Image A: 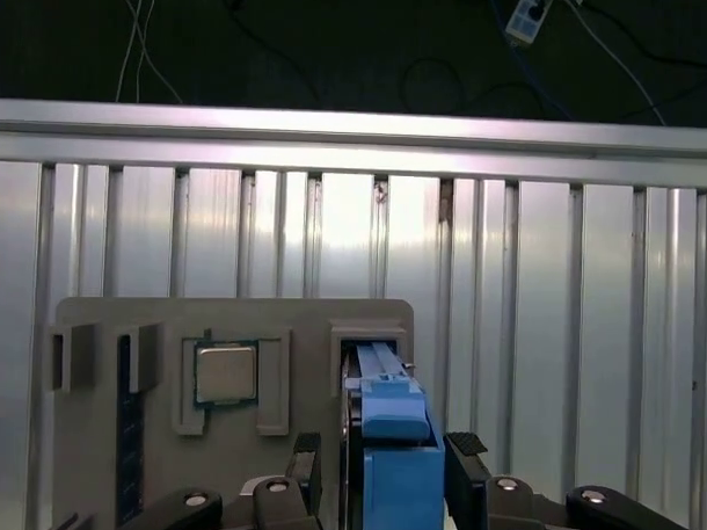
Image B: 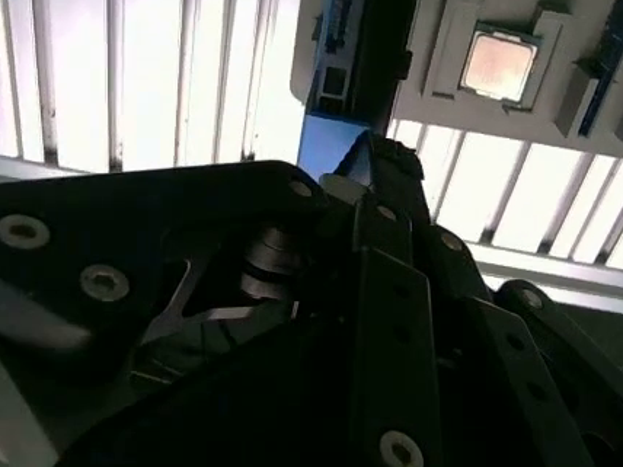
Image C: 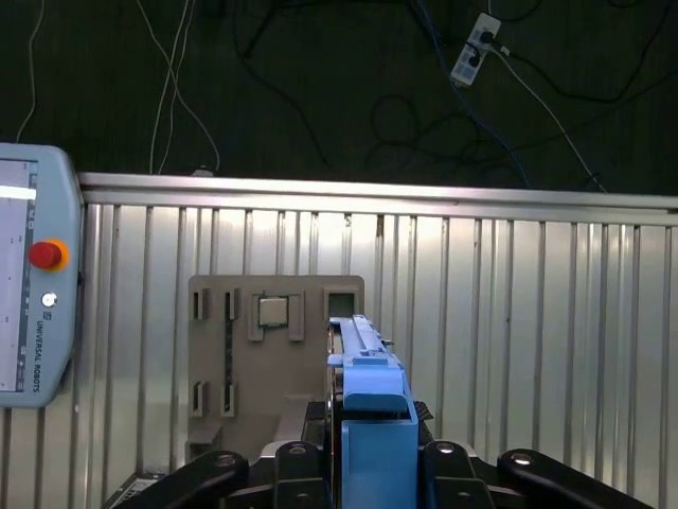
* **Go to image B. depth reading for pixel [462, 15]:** 0.278 meters
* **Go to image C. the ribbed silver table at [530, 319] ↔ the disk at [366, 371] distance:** 0.452 meters
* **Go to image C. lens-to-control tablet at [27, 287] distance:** 0.472 meters
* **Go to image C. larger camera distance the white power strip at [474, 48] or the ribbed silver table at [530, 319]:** the white power strip
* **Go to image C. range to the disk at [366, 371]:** 0.128 meters
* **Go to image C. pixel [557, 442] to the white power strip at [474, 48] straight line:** 1.247 meters
